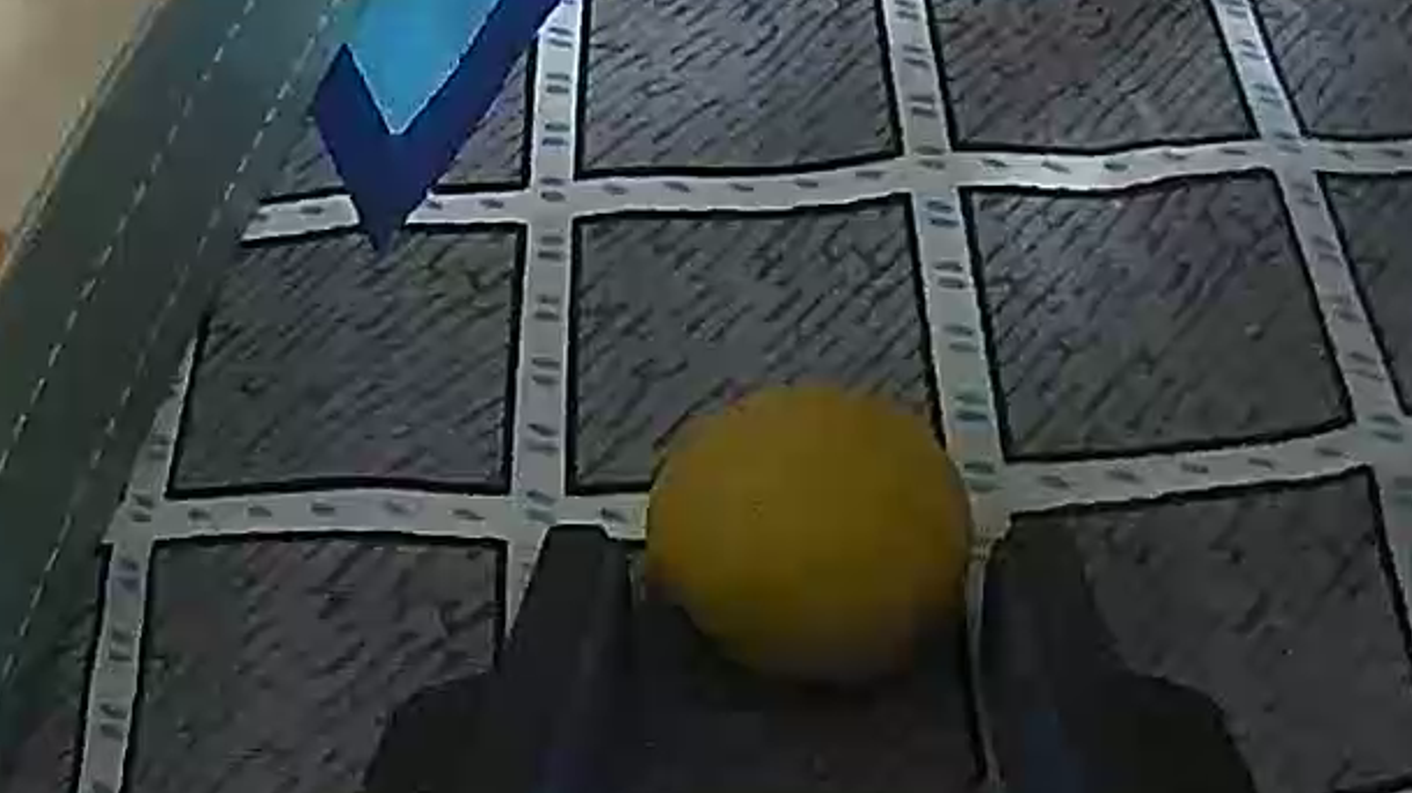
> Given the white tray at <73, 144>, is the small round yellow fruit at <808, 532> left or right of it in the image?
Right
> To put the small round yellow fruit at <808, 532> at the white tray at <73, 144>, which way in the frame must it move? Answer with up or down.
Up
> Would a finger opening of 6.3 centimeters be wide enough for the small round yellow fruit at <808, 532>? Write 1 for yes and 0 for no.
1
